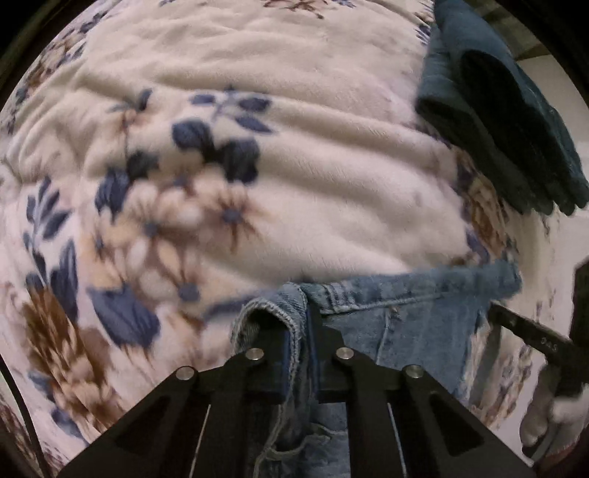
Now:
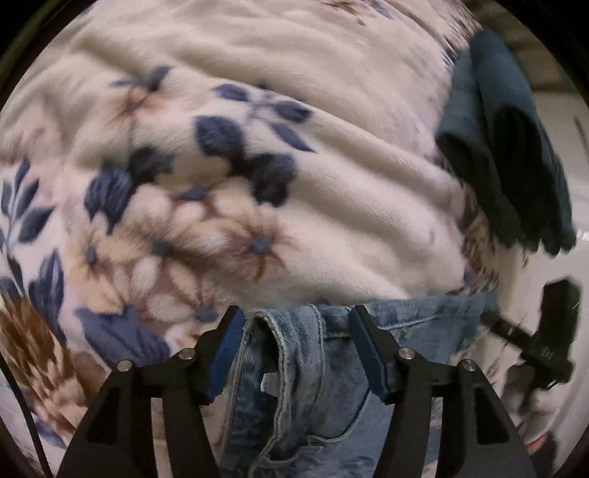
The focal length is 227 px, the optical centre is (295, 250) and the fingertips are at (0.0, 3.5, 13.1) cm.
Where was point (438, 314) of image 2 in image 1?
[442, 291]
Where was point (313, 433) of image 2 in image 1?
[316, 421]
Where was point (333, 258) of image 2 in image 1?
[308, 225]
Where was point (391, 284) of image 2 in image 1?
[382, 252]
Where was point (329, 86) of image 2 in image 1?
[288, 76]
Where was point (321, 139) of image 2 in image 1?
[282, 121]
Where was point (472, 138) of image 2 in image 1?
[447, 97]
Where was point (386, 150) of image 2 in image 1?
[348, 120]
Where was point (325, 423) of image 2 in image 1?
[324, 410]
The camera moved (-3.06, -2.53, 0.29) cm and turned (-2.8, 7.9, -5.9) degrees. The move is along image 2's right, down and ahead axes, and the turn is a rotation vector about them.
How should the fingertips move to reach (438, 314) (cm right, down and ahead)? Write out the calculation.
Match in image 1: (442, 291)
Lens distortion: too large to triangulate
Estimated depth ≈ 16.0 cm
Right of the camera ≈ 12.2 cm
Down from the camera ≈ 5.5 cm
Offset = (right, down, depth) - fingertips = (12.2, 5.5, 16.0) - (0.0, 3.5, 13.1) = (12.2, 2.0, 2.9) cm
Between the fingers? no
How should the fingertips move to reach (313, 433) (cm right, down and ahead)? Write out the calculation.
Match in image 1: (316, 421)
Lens distortion: too large to triangulate
Estimated depth ≈ 12.3 cm
Right of the camera ≈ 1.3 cm
Down from the camera ≈ 13.2 cm
Offset = (right, down, depth) - fingertips = (1.3, 13.2, 12.3) - (0.0, 3.5, 13.1) = (1.3, 9.7, -0.8) cm
Between the fingers? no
